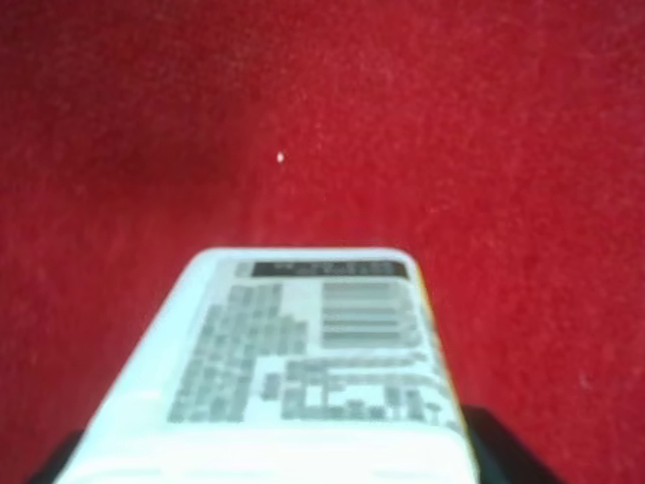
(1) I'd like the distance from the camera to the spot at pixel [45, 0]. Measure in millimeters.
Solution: About 242 mm from the camera.
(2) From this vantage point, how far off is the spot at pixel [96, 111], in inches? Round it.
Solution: That's 10 in.
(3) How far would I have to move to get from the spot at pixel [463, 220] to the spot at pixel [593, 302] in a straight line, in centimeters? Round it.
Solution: That's roughly 4 cm.
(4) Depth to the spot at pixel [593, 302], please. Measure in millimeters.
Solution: The spot at pixel [593, 302] sits about 253 mm away.
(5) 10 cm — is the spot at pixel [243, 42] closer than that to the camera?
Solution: No
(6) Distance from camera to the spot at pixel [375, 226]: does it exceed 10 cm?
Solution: Yes
